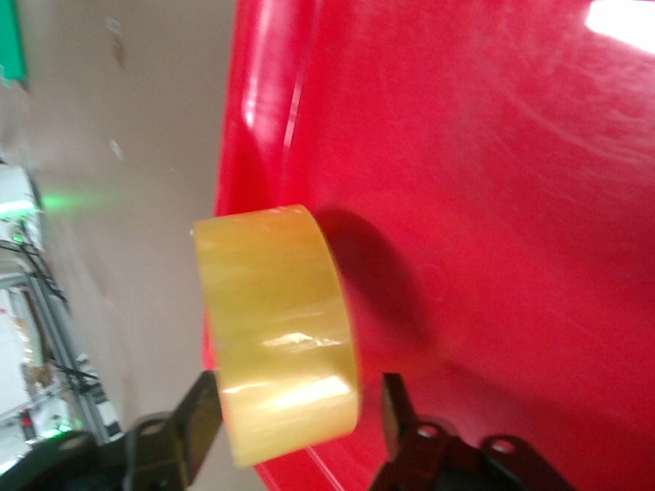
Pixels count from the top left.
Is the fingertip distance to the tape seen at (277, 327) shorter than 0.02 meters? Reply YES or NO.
NO
